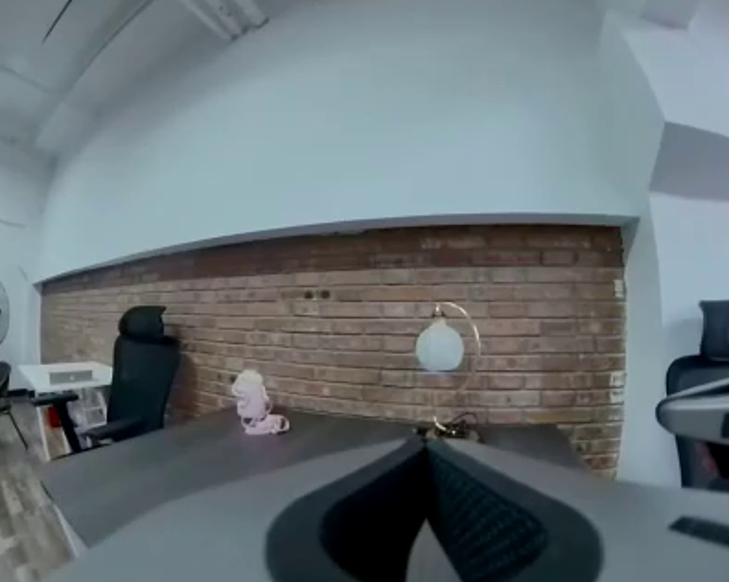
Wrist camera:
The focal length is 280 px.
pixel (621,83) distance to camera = 52.8 cm.
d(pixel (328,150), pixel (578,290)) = 99.1 cm.
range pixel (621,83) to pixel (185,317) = 202.4 cm.
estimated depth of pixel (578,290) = 72.6 cm.
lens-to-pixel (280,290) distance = 112.4 cm.
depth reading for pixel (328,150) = 96.1 cm.
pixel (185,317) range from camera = 132.9 cm.
